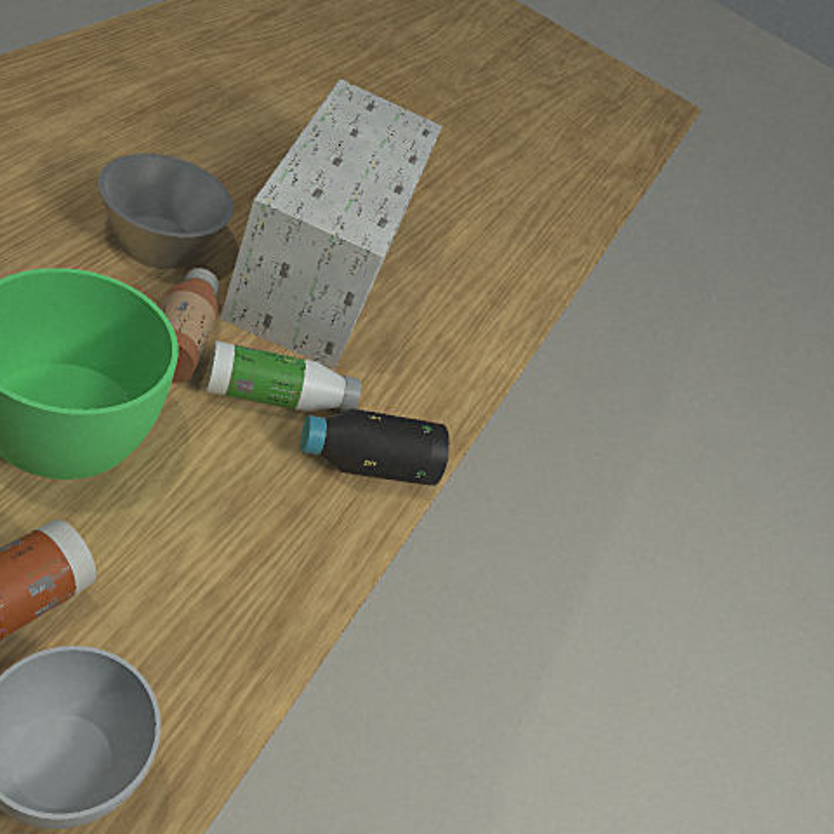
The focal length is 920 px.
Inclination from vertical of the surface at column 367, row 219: 90 deg
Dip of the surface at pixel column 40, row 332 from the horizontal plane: 78 deg
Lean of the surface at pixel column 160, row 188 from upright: 24 deg
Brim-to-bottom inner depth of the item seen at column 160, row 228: 2 inches
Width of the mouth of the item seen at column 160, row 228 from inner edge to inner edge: 4 inches
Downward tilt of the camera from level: 43 deg
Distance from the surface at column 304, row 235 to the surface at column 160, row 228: 8 inches
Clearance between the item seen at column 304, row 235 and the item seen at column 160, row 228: 1 inch
